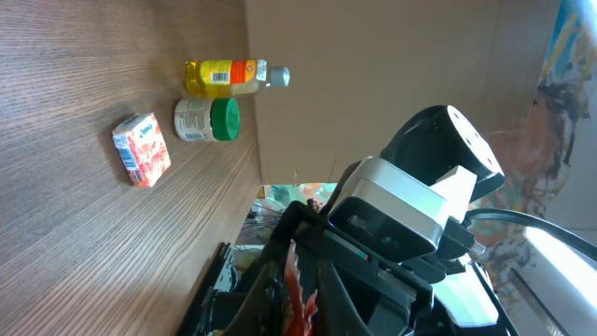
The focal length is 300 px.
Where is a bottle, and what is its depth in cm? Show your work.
Position in the image: (222, 78)
Edge pixels: (185, 78), (289, 78)
Size in the image = 289 - 185 = 104 px
Real size ≈ 16.7 cm
Distance from the camera = focal length * real size / size in the image = 300 * 16.7 / 104 = 48.2 cm
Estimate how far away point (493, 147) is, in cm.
238.4
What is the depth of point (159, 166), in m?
0.368
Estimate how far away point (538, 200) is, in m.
2.526
